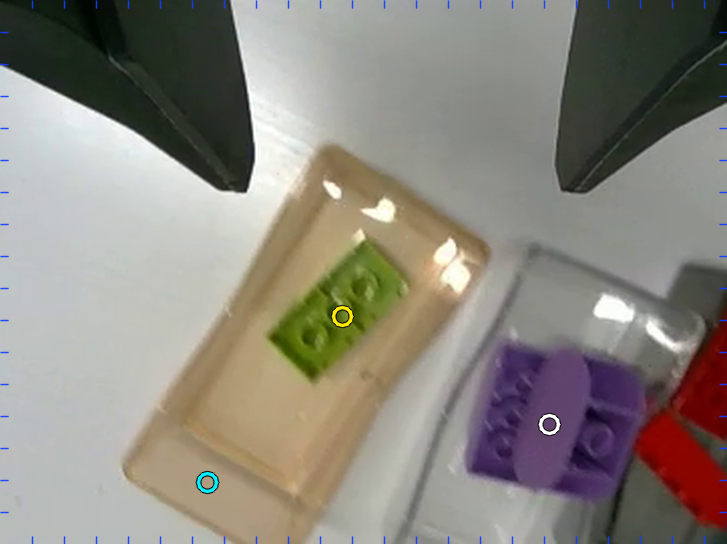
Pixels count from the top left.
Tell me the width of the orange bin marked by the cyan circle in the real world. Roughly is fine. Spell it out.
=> eighty-seven millimetres
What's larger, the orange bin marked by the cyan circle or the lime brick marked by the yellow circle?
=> the orange bin
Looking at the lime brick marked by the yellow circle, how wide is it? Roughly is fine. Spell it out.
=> thirty-two millimetres
